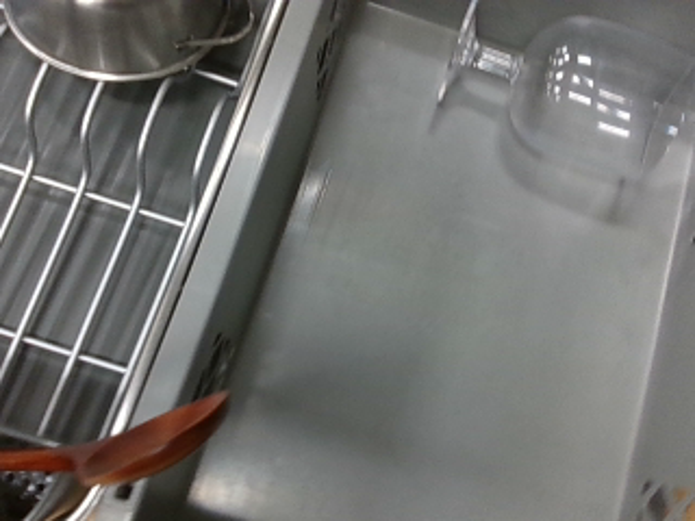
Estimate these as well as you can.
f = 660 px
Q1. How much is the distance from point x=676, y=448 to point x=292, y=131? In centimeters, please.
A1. about 28.0 centimeters

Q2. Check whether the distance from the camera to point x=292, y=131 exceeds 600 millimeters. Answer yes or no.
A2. no

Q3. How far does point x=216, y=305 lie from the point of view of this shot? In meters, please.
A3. about 0.299 meters

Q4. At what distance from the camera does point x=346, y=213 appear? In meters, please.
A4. about 0.427 meters

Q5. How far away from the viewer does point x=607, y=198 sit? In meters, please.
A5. about 0.450 meters

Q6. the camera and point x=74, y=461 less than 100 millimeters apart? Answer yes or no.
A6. no

